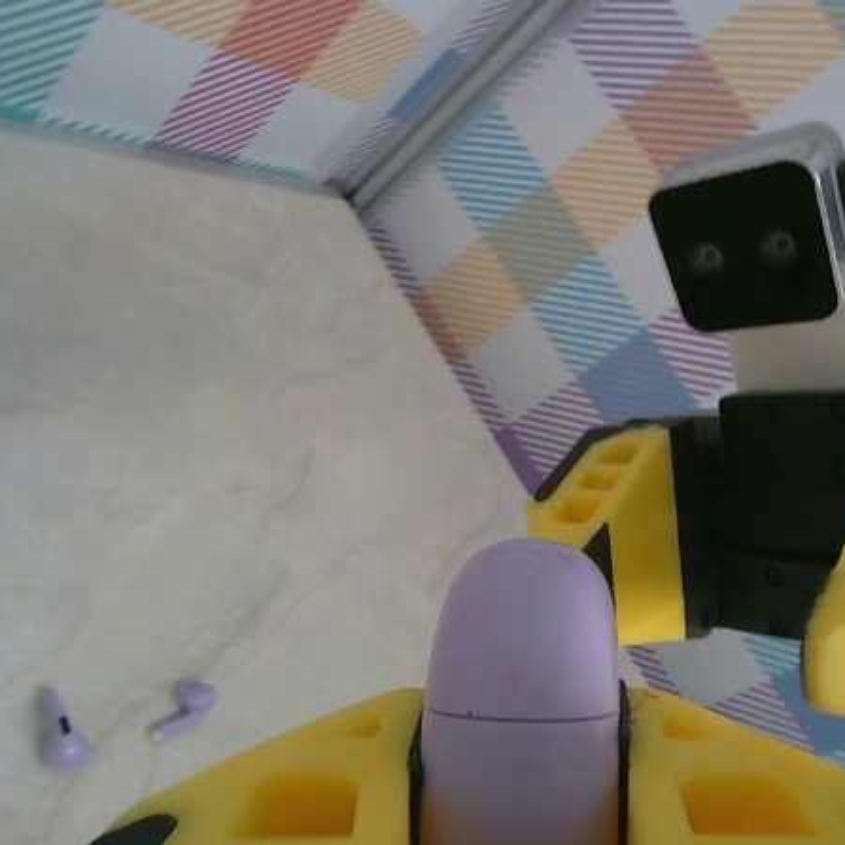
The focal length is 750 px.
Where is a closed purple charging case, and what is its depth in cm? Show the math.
Position in the image: (518, 681)
Edges: (422, 722), (622, 722)
Size in pixels = 622 − 422 = 200 px
True size ≈ 2.0 cm
Distance from the camera = focal length × true size ÷ size in pixels = 750 × 2.0 ÷ 200 = 7.5 cm
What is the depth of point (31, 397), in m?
0.361
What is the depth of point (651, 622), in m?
0.183
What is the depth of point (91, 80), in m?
0.484
